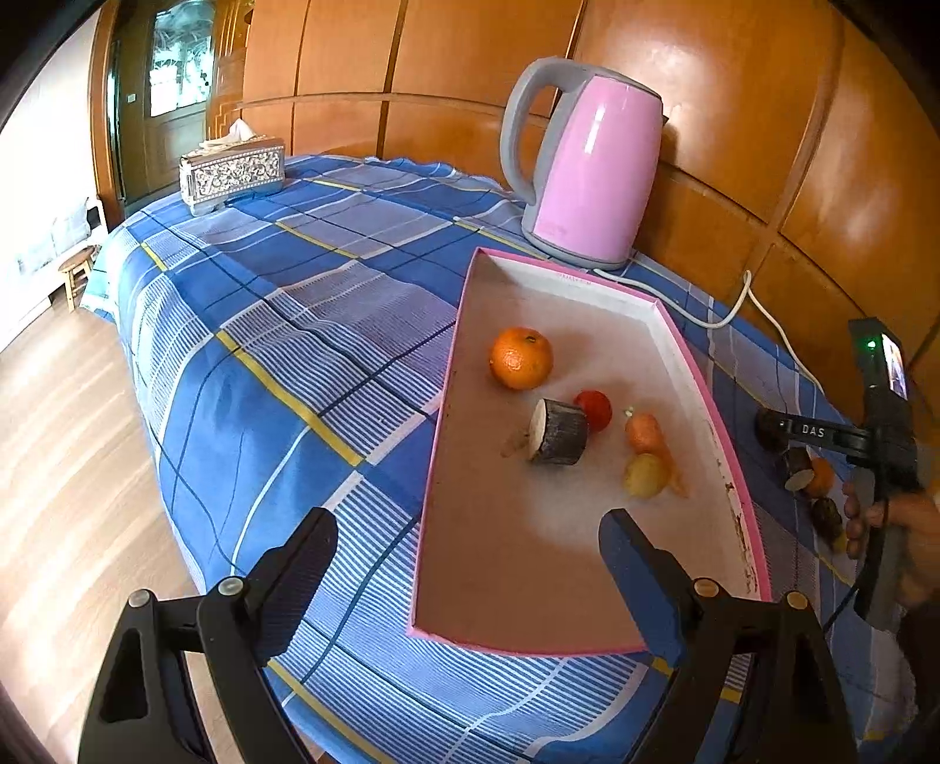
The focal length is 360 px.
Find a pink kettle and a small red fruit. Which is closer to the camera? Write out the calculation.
Pink kettle: at (586, 197), depth: about 33.0 cm
Small red fruit: at (592, 401), depth: about 20.3 cm
Depths: 20.3 < 33.0
Closer: small red fruit
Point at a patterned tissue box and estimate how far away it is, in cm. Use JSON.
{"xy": [213, 173], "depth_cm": 34.7}
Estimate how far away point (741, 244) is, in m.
0.389
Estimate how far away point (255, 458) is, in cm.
17.9
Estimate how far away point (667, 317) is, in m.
0.293
